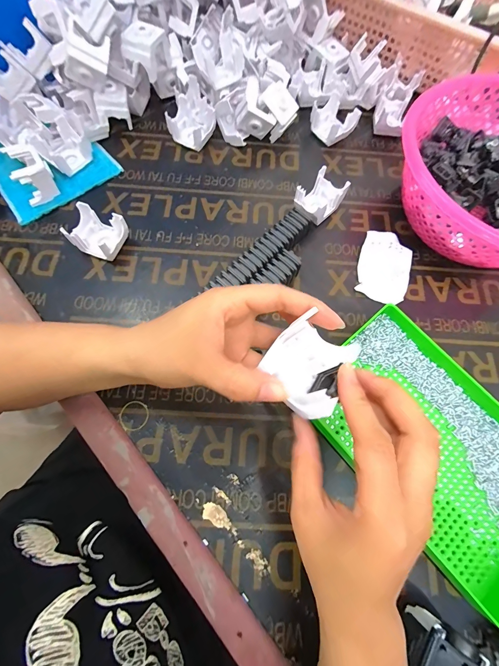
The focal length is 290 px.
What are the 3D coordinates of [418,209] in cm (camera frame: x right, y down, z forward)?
(19.7, -14.4, 33.5)

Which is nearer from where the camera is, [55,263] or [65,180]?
[55,263]

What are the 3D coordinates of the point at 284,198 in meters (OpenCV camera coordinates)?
(0.049, -0.187, 0.399)

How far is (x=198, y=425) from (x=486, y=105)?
0.536 meters

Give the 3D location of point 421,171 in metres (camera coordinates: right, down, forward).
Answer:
(0.192, -0.181, 0.321)

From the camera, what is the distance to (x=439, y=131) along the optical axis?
379 mm

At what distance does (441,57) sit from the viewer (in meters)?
0.419

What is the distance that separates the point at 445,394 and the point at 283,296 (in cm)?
22.9

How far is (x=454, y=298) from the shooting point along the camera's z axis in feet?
1.176

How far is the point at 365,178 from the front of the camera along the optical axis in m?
0.417

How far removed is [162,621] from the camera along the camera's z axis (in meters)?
0.235

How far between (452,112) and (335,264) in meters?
0.250

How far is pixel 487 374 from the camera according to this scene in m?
0.328

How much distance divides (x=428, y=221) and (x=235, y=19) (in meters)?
0.401

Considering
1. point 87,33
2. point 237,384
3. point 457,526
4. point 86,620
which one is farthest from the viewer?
point 87,33

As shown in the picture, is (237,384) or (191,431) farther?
(191,431)

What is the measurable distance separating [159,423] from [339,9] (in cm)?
63.9

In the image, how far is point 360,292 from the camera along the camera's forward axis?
1.163 ft

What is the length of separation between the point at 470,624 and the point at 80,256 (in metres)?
0.545

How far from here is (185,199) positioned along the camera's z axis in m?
0.389

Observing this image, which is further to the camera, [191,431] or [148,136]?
[148,136]

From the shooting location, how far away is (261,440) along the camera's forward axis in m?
0.292

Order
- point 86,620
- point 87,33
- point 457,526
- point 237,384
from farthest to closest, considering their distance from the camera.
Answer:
point 87,33
point 457,526
point 86,620
point 237,384
